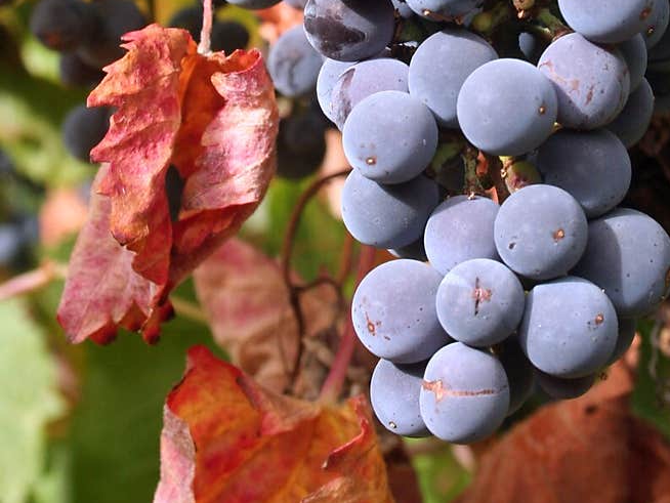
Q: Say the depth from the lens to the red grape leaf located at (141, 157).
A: 30.6 centimeters
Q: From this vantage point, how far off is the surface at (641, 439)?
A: 41.9 centimeters
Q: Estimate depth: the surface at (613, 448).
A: 41.0 centimeters
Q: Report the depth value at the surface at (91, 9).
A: 39.1 centimeters
